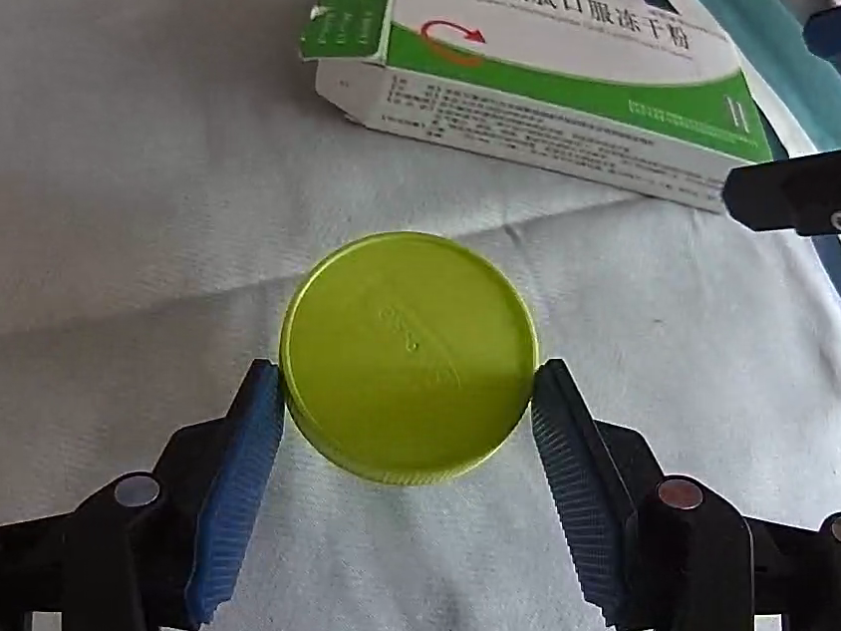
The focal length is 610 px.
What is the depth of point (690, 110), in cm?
18.3
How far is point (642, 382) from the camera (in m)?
0.165
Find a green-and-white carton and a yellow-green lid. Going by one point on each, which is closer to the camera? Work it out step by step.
Green-and-white carton: pixel (440, 47), depth ~ 17.1 cm
Yellow-green lid: pixel (408, 353), depth ~ 12.1 cm
Depths: 12.1 < 17.1
Closer to the camera: yellow-green lid
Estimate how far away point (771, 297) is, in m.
0.192
